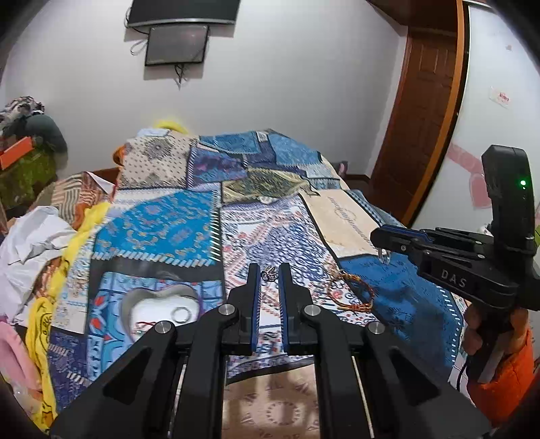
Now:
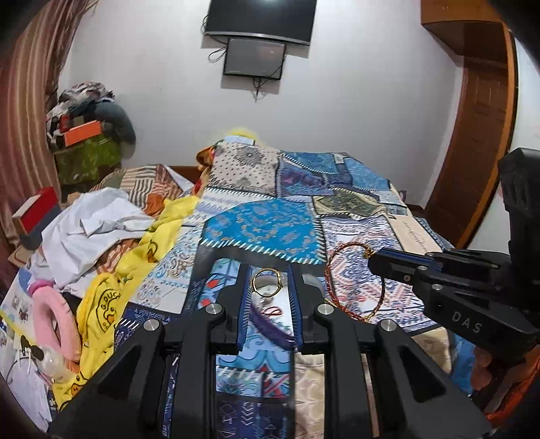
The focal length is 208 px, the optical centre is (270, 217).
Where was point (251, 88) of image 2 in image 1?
[174, 76]
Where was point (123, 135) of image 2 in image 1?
[54, 146]
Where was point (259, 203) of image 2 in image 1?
[156, 200]
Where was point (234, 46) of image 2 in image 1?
[155, 35]
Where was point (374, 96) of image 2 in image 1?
[306, 68]
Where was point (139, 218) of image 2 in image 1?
[64, 234]
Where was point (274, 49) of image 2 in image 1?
[195, 32]
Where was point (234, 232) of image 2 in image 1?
[120, 240]
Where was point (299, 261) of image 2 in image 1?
[188, 264]
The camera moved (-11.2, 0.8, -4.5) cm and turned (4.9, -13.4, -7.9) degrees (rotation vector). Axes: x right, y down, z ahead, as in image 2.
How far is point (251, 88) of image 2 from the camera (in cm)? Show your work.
Same point in image 1: (174, 76)
Lens distortion: too large to triangulate
Depth by eye ≈ 126.0 cm
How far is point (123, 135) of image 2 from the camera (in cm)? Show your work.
Same point in image 1: (54, 146)
Lens distortion: too large to triangulate
Depth by eye ≈ 118.7 cm
